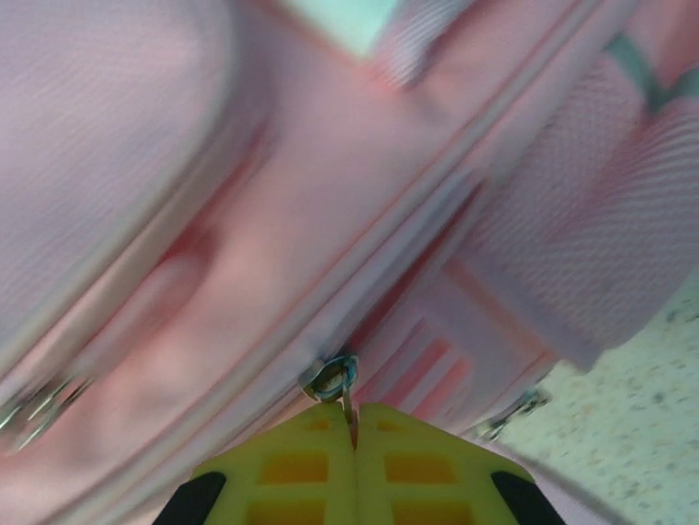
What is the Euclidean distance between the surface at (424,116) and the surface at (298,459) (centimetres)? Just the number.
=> 7.4
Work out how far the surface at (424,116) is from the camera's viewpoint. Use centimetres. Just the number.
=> 9.4
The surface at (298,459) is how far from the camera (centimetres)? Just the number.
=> 7.1
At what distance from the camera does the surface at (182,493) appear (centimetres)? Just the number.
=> 5.8
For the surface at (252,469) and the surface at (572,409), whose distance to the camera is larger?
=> surface at (572,409)
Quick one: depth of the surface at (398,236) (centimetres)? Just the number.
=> 9.2
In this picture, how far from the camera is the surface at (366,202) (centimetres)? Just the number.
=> 9.2
